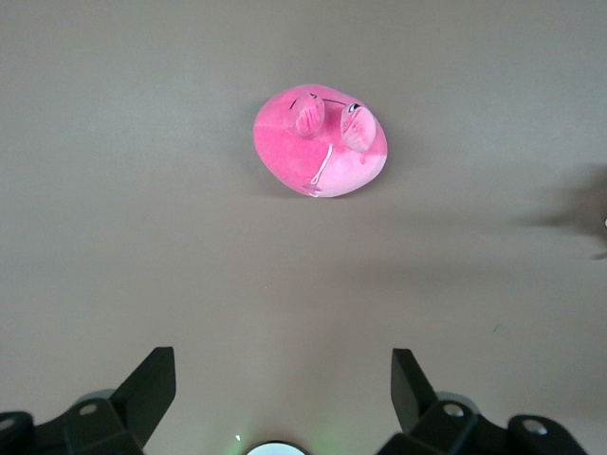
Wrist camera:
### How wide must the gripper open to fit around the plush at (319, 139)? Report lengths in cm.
about 16.7cm

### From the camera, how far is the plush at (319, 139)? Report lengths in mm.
about 455mm

